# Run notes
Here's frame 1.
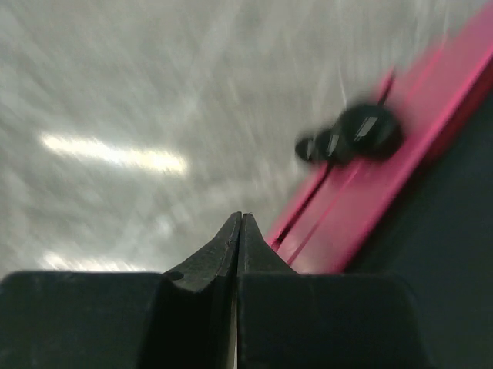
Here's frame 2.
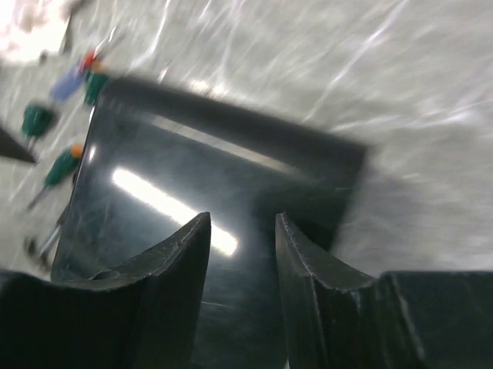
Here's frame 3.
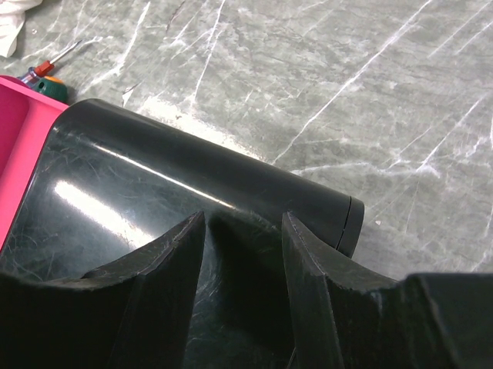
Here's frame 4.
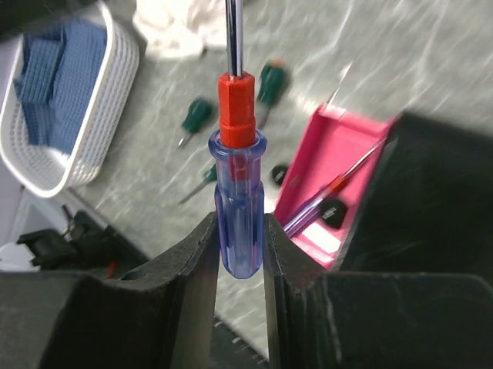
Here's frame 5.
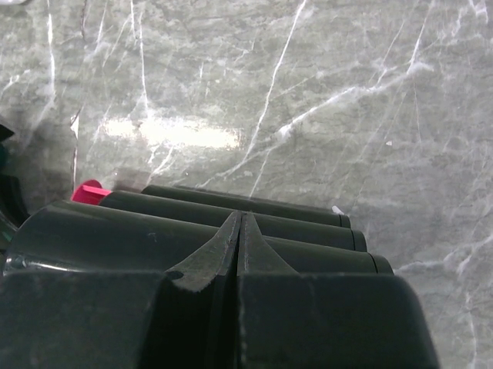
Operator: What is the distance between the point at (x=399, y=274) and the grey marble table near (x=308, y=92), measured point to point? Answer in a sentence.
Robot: The distance of the point at (x=399, y=274) from the grey marble table near (x=308, y=92) is about 20.3 cm.
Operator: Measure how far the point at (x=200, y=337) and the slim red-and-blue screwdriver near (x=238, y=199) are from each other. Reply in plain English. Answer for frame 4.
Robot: Straight-line distance, the point at (x=200, y=337) to the slim red-and-blue screwdriver near (x=238, y=199): 5.1 cm.
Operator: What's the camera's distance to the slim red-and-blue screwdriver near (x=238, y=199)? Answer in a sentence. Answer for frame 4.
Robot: The slim red-and-blue screwdriver near (x=238, y=199) has a depth from the camera of 12.0 cm.
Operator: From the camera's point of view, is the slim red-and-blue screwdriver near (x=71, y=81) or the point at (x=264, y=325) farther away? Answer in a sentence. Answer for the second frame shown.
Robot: Measured from the camera, the farther of the point at (x=264, y=325) and the slim red-and-blue screwdriver near (x=71, y=81) is the slim red-and-blue screwdriver near (x=71, y=81).
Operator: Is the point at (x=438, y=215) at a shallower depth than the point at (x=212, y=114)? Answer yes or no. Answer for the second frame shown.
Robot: no
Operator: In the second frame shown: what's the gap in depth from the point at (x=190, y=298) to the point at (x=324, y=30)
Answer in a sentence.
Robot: Subtracting the depth of the point at (x=190, y=298) from that of the point at (x=324, y=30) gives 24.0 cm.
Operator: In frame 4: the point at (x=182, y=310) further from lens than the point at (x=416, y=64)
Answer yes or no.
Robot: no
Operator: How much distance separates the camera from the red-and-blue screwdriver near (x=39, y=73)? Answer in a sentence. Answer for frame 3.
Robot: The photo places the red-and-blue screwdriver near (x=39, y=73) at a depth of 39.2 cm.
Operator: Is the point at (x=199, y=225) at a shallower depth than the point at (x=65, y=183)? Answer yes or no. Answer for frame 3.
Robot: yes
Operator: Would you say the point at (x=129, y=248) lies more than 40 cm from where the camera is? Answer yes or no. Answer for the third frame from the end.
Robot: no
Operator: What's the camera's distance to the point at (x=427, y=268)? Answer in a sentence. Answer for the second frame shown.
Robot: The camera's distance to the point at (x=427, y=268) comes out to 31.1 cm.
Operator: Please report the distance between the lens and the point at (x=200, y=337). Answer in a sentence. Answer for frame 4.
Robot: The camera's distance to the point at (x=200, y=337) comes out to 9.3 cm.
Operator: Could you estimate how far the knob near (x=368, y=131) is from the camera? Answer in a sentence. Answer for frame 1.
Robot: Relative to the camera, the knob near (x=368, y=131) sits at a depth of 18.7 cm.
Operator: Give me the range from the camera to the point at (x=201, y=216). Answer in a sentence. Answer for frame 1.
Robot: From the lens, the point at (x=201, y=216) is about 28.9 cm away.
